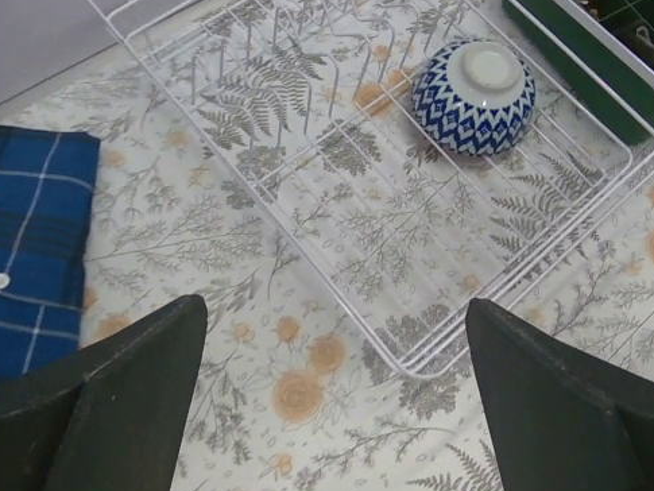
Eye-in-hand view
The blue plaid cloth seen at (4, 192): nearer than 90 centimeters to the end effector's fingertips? yes
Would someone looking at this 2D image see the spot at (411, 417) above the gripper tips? no
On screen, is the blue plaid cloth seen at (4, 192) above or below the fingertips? above
